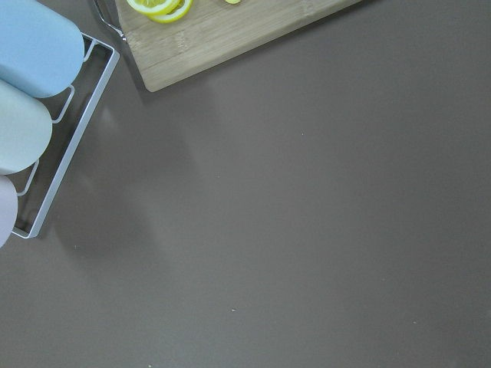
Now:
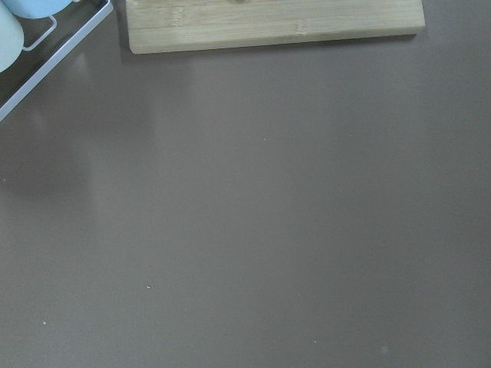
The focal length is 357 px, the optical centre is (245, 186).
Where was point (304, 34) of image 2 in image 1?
[311, 14]
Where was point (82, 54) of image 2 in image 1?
[106, 108]
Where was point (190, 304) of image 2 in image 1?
[277, 316]
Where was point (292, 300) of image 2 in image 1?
[378, 287]
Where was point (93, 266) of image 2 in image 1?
[176, 303]
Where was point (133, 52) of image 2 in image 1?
[151, 91]
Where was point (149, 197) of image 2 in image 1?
[208, 224]
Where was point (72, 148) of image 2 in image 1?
[124, 199]
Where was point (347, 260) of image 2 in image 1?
[424, 231]
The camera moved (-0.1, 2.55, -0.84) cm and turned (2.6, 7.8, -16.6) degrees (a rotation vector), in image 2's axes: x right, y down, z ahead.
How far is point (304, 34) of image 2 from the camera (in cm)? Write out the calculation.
Same point in image 1: (311, 14)
Lens distortion: small
Corrected for the turn = (311, 14) rotated by (-2.6, -7.8, 16.6) degrees = (303, 55)
Disparity in y = 55 - 34 = 21 px
Pixels from centre = 55 - 186 = -131 px
Depth = (focal length * move down - pixels from centre * move ahead) / disparity = (357 * 2.55 - (-131) * (-0.84)) / 21 = (910.35 - 110.04) / 21 = 800.31 / 21 = 38.1 cm
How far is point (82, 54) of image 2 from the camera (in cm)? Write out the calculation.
Same point in image 1: (106, 108)
Lens distortion: small
Corrected for the turn = (106, 108) rotated by (-2.6, -7.8, 16.6) degrees = (77, 75)
Disparity in y = 75 - 54 = 21 px
Pixels from centre = 75 - 186 = -111 px
Depth = (focal length * move down - pixels from centre * move ahead) / disparity = (357 * 2.55 - (-111) * (-0.84)) / 21 = (910.35 - 93.24) / 21 = 817.11 / 21 = 38.9 cm
